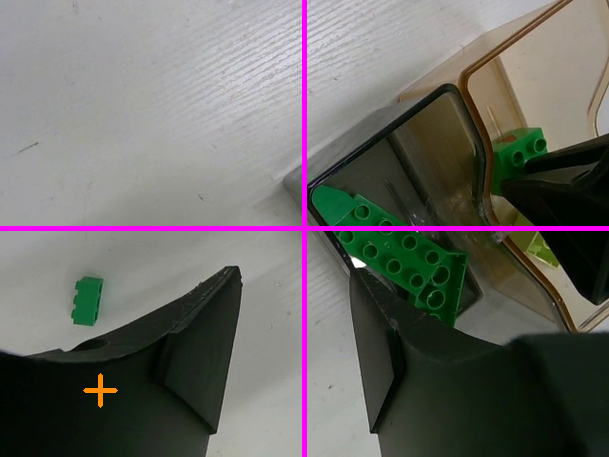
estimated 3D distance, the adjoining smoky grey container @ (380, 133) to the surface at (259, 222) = 8.8 centimetres
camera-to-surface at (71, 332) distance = 19.6 centimetres
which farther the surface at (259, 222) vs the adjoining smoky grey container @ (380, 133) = The surface at (259, 222)
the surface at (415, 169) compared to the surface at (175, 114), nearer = The surface at (175, 114)
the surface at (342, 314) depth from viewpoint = 23.5 centimetres
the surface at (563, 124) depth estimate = 24.5 centimetres
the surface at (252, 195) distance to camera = 20.4 centimetres
